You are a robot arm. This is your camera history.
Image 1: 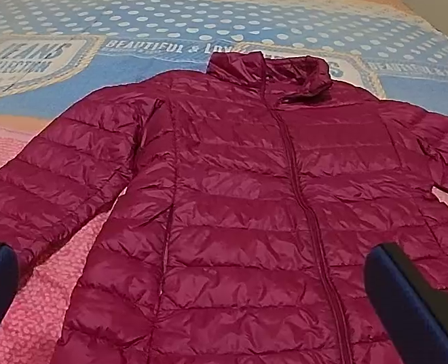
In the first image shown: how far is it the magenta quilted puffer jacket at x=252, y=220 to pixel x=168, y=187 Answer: 84 millimetres
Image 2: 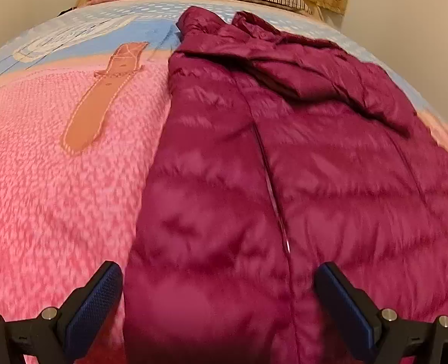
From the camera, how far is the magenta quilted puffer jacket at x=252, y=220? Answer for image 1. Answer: 366 millimetres
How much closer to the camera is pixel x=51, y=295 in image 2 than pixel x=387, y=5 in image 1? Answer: 1301 millimetres
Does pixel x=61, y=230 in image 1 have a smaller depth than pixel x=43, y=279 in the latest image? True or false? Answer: False
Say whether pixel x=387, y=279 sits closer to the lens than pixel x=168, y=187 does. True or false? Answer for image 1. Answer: True
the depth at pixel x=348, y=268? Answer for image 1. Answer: 328 millimetres
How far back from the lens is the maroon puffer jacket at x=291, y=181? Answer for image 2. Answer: 136 millimetres
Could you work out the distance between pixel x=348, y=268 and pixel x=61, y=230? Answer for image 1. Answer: 248 millimetres
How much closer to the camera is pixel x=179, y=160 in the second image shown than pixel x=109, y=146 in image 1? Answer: 334 millimetres
